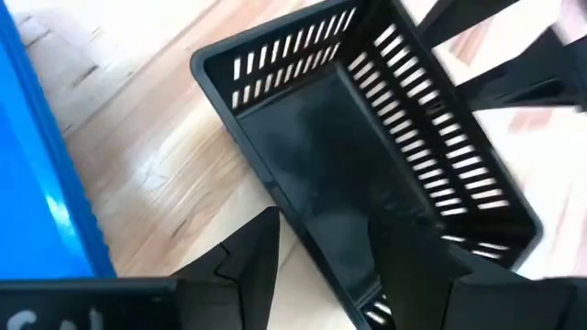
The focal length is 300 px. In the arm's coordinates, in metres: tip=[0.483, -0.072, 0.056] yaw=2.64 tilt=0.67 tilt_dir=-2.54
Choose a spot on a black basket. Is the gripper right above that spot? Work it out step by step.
Black basket: pixel (347, 117)
Where the gripper would land: (280, 227)
Gap right in the image ≈ 0.042 m
Gap up in the image ≈ 0.067 m
Image right, in the arm's axes = (cos(yaw), sin(yaw)) = (cos(2.64), sin(2.64)) = (-0.877, 0.481)
Image up, in the arm's axes = (-sin(yaw), cos(yaw)) = (-0.481, -0.877)
Move = gap right × image right + gap up × image up = 0.042 × (-0.877, 0.481) + 0.067 × (-0.481, -0.877) = (-0.069, -0.039) m
Target = tip + move = (0.483, -0.072) + (-0.069, -0.039) = (0.414, -0.111) m
Distance to move = √((-0.069)² + (-0.039)²) = 0.079 m
Lined up (within 0.02 m)? 0.079 ≥ 0.02, so no
